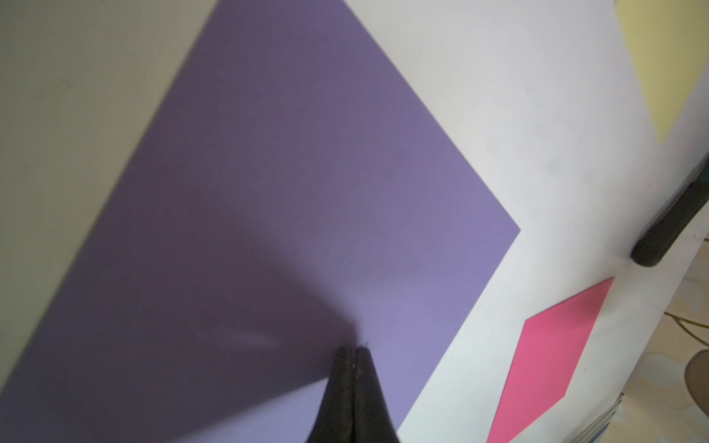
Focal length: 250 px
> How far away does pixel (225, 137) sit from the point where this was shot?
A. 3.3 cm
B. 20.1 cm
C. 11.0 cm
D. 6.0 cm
D
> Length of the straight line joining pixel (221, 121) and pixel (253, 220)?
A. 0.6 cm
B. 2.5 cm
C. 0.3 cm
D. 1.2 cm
B
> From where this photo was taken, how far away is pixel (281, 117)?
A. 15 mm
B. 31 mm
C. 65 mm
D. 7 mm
C
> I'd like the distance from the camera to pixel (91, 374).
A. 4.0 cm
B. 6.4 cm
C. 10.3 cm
B
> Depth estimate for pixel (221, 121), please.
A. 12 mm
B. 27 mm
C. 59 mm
C
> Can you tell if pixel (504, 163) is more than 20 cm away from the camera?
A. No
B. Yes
A
